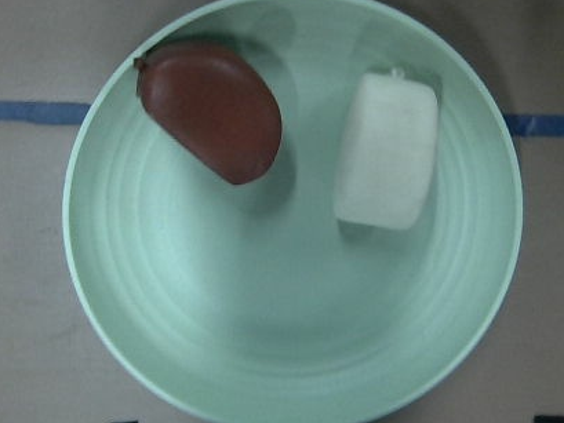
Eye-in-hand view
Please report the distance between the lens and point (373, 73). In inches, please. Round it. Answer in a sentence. It's about 9 in away.
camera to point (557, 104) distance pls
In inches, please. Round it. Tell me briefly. 10 in from the camera.
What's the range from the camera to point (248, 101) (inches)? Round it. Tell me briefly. Somewhere near 9 in.
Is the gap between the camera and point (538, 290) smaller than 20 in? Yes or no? Yes.
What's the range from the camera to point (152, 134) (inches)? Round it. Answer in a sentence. Point (152, 134) sits about 10 in away.
